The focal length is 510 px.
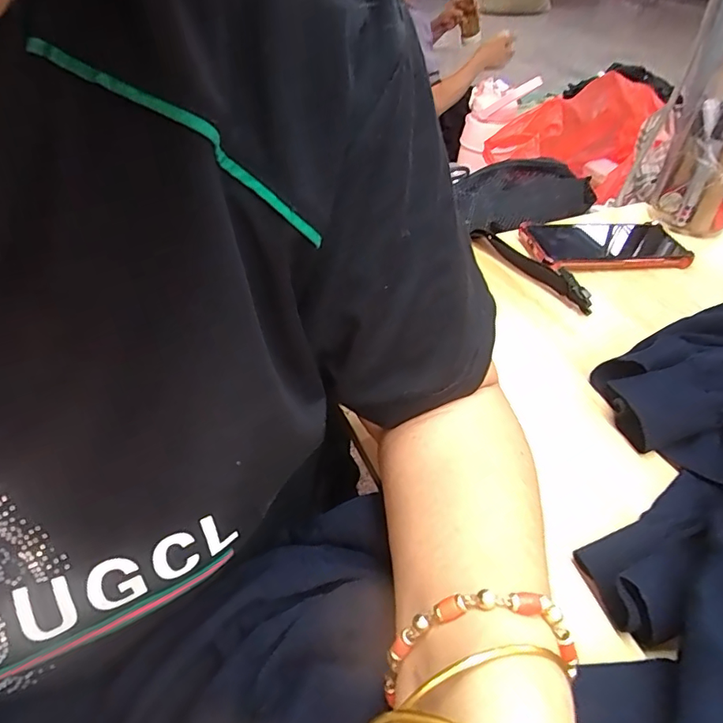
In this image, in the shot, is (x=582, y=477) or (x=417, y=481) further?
(x=582, y=477)

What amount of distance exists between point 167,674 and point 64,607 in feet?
0.20

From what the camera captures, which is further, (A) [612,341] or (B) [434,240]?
(A) [612,341]

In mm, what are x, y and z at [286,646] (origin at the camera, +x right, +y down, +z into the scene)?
(-32, 124, 222)

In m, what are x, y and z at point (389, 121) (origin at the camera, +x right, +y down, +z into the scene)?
(0.010, -0.086, 0.183)

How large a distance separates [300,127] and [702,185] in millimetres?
583

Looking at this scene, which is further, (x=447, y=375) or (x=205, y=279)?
(x=447, y=375)

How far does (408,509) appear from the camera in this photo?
0.754ft

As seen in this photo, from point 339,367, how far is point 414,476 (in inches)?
2.43

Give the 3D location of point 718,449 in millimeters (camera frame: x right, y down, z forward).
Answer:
(234, 58, 335)

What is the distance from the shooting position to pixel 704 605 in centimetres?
24.4

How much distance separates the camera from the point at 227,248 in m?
0.16

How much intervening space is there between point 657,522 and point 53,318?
0.33 m

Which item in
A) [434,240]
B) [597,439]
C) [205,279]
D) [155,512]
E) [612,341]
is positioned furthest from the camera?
[612,341]

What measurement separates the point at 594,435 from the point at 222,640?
300mm

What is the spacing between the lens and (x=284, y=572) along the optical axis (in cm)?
25.3

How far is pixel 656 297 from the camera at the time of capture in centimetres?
50.2

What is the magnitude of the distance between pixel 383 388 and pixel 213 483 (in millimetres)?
88

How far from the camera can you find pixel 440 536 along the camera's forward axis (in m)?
0.20

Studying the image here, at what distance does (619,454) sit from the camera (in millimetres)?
373

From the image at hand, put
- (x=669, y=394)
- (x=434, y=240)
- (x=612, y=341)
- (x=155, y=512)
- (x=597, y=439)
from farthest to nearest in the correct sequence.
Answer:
(x=612, y=341) > (x=597, y=439) > (x=669, y=394) > (x=434, y=240) > (x=155, y=512)

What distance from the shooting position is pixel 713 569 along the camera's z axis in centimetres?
25.9

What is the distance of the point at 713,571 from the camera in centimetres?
25.8
